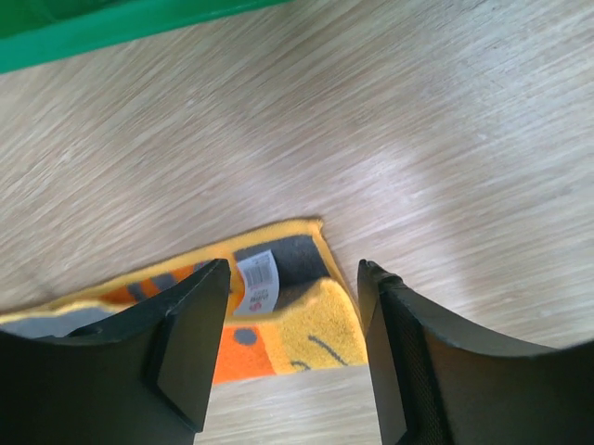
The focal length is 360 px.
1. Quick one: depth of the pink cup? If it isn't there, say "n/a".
n/a
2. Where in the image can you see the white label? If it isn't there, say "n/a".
(258, 279)
